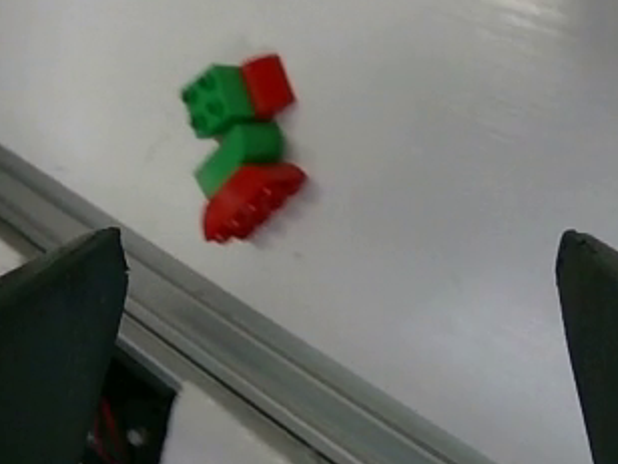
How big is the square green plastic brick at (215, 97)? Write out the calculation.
Actual span ≈ 3.4 cm
Edges: (207, 71), (226, 128)
Span in pixels = sqrt((226 - 207)^2 + (128 - 71)^2) = 60 px
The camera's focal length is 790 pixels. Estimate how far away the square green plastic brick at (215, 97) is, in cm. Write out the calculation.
Distance from the camera = focal length * actual span / span in pixels = 790 * 3.4 / 60 = 44.8 cm
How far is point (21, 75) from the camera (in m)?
0.629
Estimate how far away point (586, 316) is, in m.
0.129
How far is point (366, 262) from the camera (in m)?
0.420
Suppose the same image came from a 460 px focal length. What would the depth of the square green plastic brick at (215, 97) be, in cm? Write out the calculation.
Distance from the camera = focal length * actual span / span in pixels = 460 * 3.4 / 60 = 26.1 cm
